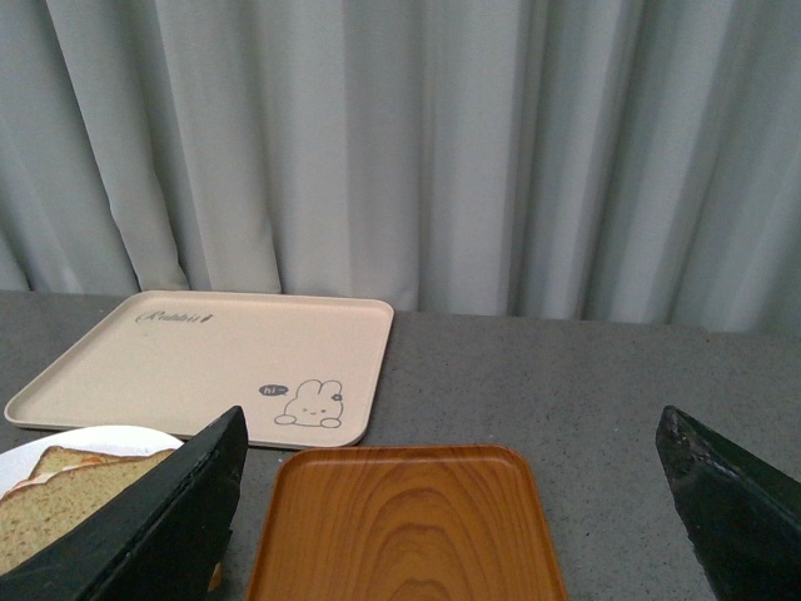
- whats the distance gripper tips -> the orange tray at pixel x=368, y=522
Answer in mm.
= 344
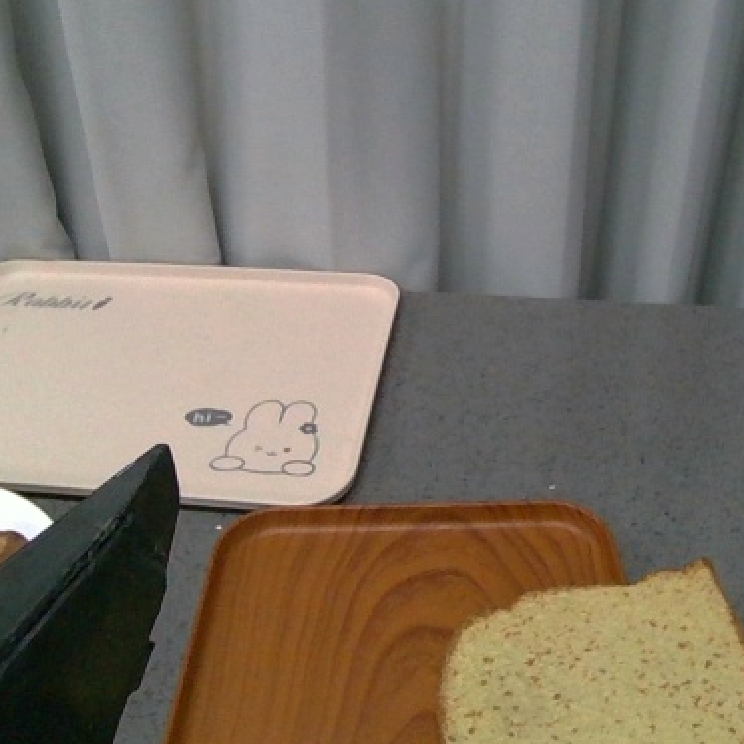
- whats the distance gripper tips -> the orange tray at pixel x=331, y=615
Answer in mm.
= 352
